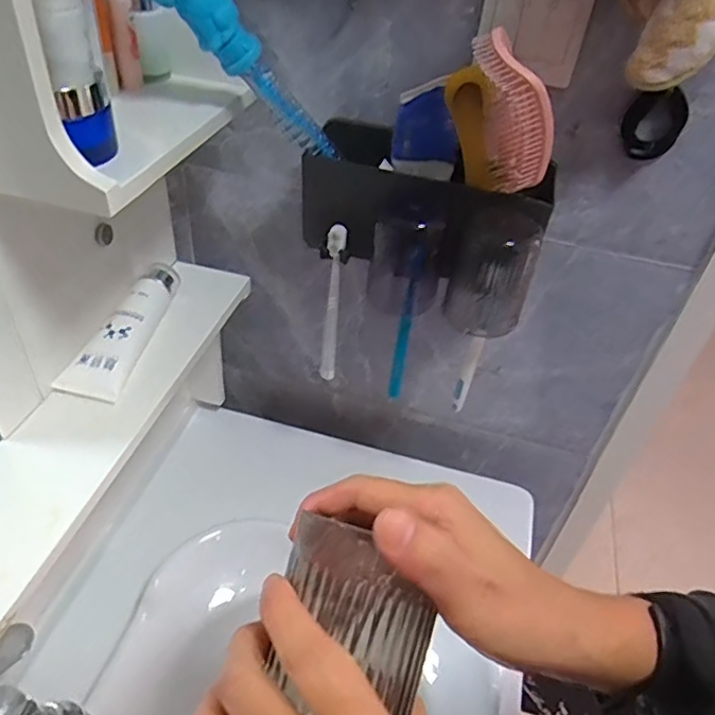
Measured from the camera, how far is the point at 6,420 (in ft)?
1.56

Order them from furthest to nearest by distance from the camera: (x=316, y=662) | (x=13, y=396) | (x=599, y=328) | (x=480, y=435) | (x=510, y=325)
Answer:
(x=480, y=435) > (x=599, y=328) > (x=510, y=325) > (x=13, y=396) > (x=316, y=662)

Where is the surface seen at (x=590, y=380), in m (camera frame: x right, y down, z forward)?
(0.271, 0.027, 0.707)

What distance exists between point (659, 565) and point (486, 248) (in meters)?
2.05

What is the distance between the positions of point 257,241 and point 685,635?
571 millimetres

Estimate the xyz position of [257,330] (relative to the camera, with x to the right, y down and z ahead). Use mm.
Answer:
(-130, -35, 788)

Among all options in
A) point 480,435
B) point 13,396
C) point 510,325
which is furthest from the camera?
point 480,435

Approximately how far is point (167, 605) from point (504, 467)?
0.47 metres

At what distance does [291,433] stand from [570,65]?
0.53 m

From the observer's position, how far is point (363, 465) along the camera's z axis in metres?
0.79

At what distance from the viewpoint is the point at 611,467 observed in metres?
2.22

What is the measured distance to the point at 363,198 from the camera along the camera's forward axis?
0.53 metres

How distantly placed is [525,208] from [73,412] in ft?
1.36

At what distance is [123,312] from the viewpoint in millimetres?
558

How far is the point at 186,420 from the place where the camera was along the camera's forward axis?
0.79 meters

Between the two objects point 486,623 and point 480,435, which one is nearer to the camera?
point 486,623

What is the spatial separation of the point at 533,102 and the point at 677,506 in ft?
7.25

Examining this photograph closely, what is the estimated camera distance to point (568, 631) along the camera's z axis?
25.8 cm

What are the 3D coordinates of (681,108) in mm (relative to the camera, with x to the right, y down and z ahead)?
(261, -200, 488)

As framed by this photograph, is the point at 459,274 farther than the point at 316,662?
Yes

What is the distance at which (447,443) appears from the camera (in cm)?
83.5

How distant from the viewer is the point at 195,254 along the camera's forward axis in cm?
72.8

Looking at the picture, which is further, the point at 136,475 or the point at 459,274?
the point at 136,475
